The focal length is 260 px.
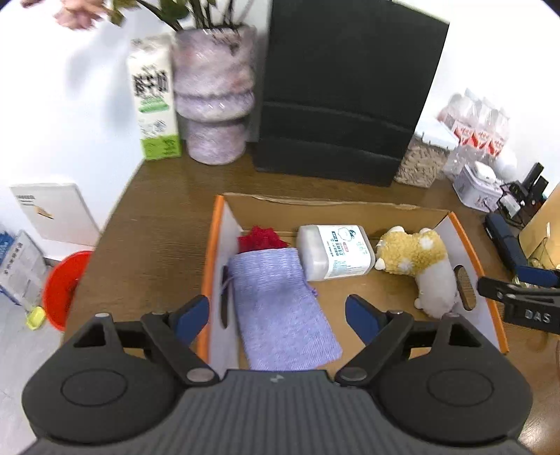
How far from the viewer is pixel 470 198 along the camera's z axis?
449 millimetres

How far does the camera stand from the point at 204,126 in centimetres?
39.2

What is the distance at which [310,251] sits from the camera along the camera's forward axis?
0.964 ft

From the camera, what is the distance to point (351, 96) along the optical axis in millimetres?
341

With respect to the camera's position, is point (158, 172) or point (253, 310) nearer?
point (253, 310)

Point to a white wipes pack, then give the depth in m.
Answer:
[334, 255], 0.290 m

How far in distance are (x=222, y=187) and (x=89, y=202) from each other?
581 millimetres

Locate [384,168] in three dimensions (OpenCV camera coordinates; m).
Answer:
(0.190, -0.118, 0.433)

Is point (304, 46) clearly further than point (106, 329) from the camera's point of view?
Yes

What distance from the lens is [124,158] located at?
0.558 metres

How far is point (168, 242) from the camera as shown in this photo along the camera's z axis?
0.334 metres

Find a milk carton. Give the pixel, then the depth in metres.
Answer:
(152, 102), 0.361 metres

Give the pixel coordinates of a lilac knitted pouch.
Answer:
(280,304)

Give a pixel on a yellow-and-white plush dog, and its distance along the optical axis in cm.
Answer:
(420,263), 29.7 cm

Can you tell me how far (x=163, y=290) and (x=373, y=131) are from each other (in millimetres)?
388

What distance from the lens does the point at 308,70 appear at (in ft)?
1.039

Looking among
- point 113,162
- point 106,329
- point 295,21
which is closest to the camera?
point 106,329

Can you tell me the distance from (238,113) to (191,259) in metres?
0.230

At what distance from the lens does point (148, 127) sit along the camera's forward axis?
39.4 cm

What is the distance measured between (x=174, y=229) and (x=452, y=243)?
402 mm

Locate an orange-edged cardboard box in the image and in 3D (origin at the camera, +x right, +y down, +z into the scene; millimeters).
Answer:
(329, 207), at (63, -34, 320)

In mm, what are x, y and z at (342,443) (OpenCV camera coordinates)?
(12, 40, 36)
